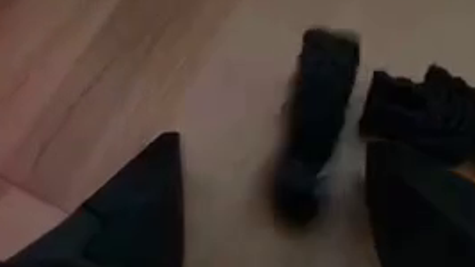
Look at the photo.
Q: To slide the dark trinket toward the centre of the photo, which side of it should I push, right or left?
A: right
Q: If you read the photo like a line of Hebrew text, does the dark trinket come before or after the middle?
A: before
